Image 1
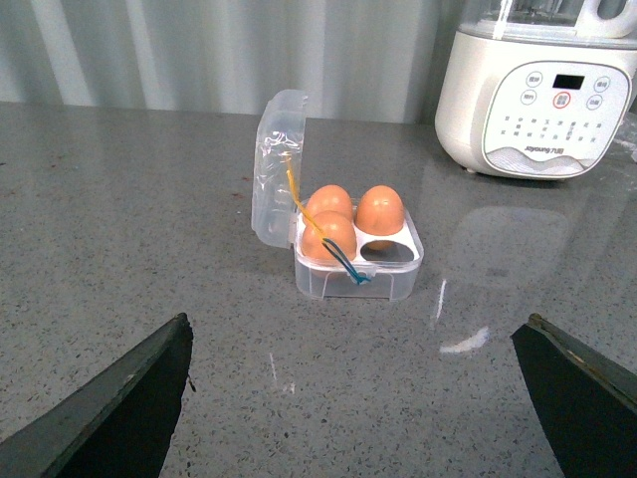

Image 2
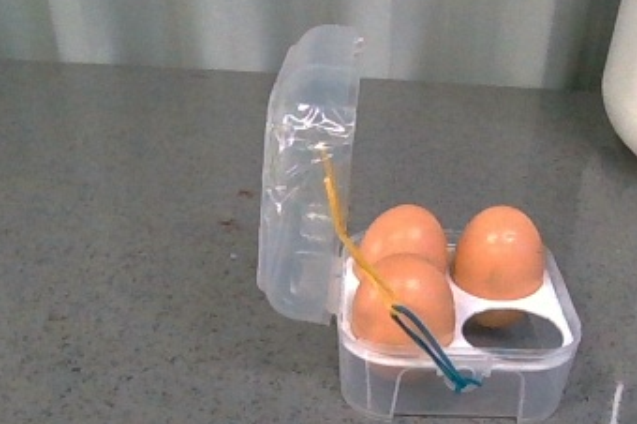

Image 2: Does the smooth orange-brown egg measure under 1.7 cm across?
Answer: No
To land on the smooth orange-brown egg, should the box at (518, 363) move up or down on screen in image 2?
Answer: up
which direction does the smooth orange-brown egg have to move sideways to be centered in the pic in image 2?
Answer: left
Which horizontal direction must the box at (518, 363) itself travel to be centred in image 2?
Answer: left
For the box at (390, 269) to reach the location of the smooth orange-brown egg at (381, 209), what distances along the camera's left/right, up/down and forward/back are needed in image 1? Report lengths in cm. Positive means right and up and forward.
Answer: (-0.1, 4.6, 3.3)
